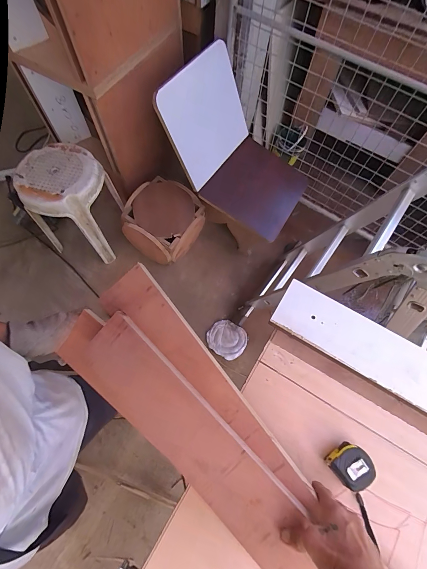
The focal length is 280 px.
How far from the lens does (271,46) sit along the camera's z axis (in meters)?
1.123

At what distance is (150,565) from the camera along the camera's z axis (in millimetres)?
443

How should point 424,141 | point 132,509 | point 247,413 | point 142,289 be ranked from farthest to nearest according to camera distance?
1. point 132,509
2. point 424,141
3. point 142,289
4. point 247,413

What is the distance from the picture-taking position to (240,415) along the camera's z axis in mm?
447

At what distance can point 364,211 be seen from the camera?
3.216ft

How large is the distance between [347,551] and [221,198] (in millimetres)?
1265

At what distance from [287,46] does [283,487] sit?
141.6cm

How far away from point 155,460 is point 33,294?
3.216 feet

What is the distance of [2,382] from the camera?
1.221 feet

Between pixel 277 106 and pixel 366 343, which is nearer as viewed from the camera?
pixel 366 343

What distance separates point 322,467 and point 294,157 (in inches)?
56.30

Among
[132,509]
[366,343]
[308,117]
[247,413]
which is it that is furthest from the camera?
[308,117]

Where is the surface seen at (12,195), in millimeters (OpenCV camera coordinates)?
(-936, -413, 1325)

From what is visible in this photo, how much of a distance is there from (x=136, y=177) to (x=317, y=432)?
132.2 cm

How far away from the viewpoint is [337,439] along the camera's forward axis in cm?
51.2

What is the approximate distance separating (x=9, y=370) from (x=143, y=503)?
1.075m

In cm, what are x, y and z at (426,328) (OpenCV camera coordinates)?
(87.8, 18.1, 117.1)

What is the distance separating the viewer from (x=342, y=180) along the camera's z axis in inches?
52.11

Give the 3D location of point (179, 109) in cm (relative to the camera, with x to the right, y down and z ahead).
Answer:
(-13.7, -71.2, 116.0)

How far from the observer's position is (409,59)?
2.770 feet

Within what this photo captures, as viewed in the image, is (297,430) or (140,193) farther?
(140,193)

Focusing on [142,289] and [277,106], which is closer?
[142,289]

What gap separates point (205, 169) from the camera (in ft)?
4.616
